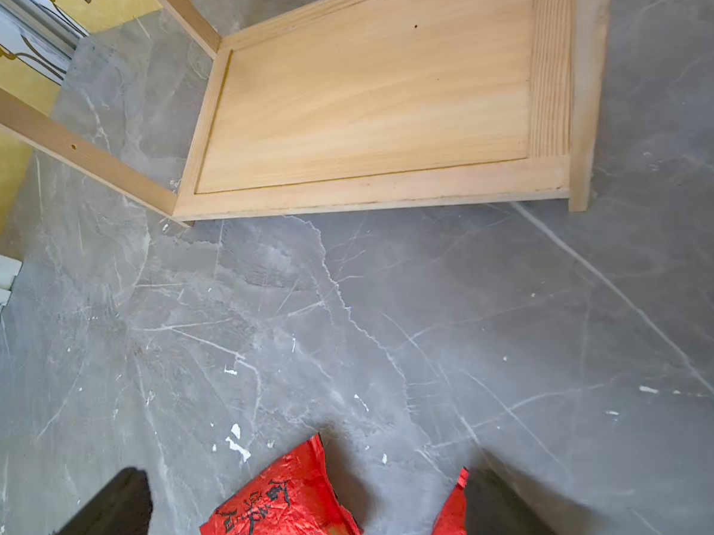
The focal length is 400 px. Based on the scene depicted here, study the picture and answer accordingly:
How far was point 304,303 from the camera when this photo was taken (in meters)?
0.286

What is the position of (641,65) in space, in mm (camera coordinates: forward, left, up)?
(248, -154, 105)

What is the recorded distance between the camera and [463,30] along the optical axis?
27.8 cm

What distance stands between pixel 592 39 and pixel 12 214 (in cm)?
70.0

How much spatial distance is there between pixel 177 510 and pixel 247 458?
70mm

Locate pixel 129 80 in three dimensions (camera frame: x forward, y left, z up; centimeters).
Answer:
(49.2, 30.4, 23.3)

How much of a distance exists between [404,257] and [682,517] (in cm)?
16.5

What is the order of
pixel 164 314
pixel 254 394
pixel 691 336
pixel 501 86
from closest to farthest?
pixel 691 336 < pixel 501 86 < pixel 254 394 < pixel 164 314

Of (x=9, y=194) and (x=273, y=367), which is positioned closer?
(x=273, y=367)

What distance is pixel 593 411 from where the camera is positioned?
209 millimetres

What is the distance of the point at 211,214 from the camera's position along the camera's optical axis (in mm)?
318

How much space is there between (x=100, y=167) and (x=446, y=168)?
24.5cm

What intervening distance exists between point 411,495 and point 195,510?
0.156 metres

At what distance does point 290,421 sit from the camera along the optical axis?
265 mm

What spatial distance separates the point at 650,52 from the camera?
248 millimetres

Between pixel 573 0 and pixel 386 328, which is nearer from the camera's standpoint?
pixel 573 0

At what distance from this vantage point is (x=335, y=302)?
27.7 cm

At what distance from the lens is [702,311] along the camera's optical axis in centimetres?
20.6

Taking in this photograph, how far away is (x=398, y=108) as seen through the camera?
27.9cm

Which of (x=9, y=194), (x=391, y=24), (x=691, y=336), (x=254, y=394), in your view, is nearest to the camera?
(x=691, y=336)

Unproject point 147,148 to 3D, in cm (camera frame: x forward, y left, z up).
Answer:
(42.6, 23.9, 12.6)

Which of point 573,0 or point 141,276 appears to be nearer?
point 573,0
